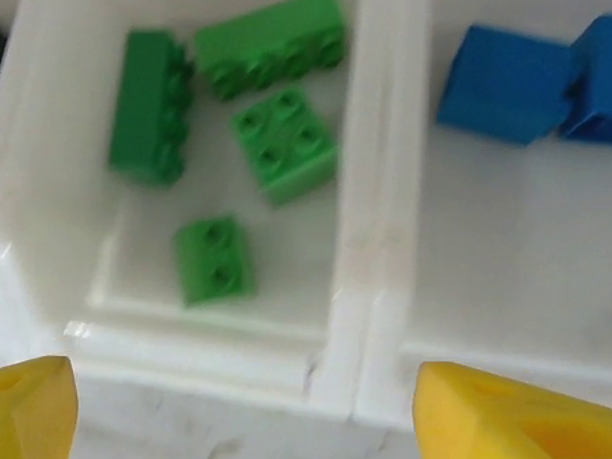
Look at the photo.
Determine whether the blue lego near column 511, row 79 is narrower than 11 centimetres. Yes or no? yes
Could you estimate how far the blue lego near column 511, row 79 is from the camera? It's roughly 20.1 centimetres from the lens.
